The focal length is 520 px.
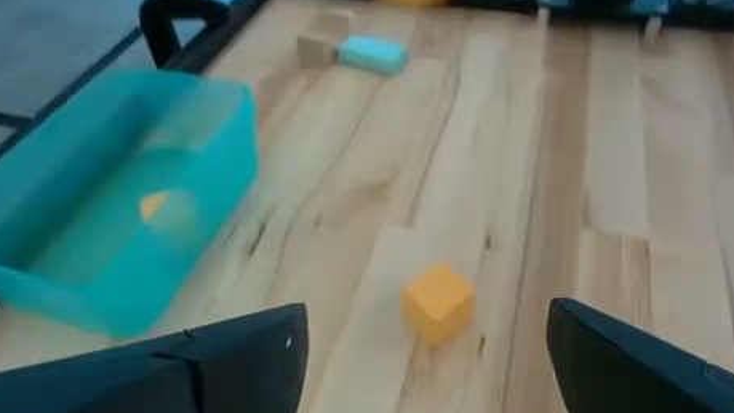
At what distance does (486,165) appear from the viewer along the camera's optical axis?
0.397 meters

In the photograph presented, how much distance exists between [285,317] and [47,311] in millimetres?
278

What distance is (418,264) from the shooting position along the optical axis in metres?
0.336

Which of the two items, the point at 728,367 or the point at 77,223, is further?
the point at 77,223

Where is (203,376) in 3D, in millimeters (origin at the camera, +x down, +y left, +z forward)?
(22, 21, 65)

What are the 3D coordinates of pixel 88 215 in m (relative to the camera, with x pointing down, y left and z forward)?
(0.007, 0.205, 0.385)

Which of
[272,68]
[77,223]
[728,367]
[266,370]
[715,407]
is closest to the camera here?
[715,407]

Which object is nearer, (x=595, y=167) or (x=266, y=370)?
(x=266, y=370)

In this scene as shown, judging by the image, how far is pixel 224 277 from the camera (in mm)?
339

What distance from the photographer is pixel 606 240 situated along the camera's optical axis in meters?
0.340

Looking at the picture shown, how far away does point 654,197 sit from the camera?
0.364 metres

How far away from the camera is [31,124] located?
1.919m

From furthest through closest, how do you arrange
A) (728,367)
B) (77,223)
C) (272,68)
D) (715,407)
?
(272,68) > (77,223) > (728,367) > (715,407)

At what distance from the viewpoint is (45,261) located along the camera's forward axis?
35.6cm

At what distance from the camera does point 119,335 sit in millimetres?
303

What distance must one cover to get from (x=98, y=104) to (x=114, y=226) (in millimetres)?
91

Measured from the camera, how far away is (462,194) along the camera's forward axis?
0.378 m

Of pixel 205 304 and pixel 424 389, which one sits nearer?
pixel 424 389

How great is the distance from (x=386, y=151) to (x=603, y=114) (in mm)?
186

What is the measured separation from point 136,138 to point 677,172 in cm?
42.0

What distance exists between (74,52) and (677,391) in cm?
264.7

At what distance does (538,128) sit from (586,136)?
0.124 feet

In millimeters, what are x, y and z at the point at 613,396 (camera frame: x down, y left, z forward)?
(30, -39, 78)
